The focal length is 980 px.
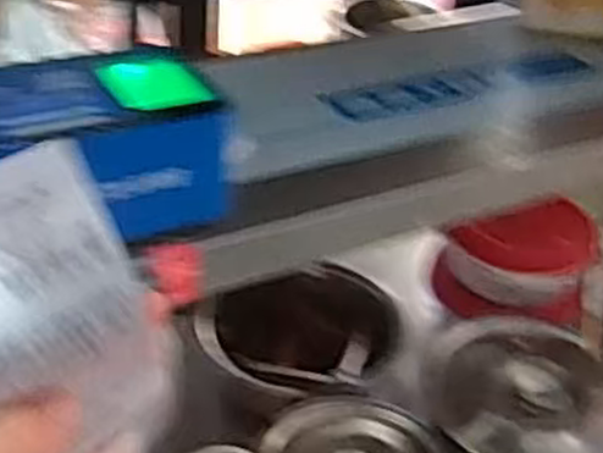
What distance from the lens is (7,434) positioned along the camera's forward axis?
294 millimetres

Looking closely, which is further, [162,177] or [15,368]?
[162,177]

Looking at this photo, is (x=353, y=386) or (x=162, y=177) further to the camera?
(x=353, y=386)

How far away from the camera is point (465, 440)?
828mm

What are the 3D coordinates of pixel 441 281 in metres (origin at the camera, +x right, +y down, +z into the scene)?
(0.151, 0.059, 1.058)

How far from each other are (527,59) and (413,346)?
15.02 inches

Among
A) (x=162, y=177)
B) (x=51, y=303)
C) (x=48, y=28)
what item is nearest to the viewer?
(x=51, y=303)

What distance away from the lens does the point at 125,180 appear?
625 mm

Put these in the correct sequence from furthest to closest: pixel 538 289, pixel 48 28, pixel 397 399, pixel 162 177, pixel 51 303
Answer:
1. pixel 48 28
2. pixel 538 289
3. pixel 397 399
4. pixel 162 177
5. pixel 51 303

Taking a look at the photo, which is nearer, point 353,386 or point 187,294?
point 187,294

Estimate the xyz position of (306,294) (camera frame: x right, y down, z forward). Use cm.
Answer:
(0.6, 7.3, 106.3)

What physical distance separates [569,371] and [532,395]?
0.243ft

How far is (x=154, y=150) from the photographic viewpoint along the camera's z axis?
63.6 centimetres

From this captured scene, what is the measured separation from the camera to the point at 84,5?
1.283m

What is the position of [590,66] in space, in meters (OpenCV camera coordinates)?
(0.321, -0.178, 1.069)

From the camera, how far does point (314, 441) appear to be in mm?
802

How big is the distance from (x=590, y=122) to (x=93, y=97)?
0.630m

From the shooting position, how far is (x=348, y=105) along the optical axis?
88.8 cm

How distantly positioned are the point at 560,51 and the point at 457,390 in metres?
0.433

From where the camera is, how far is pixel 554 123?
1.107m

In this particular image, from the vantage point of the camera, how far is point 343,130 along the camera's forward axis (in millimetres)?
875

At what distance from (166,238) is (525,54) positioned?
578 millimetres
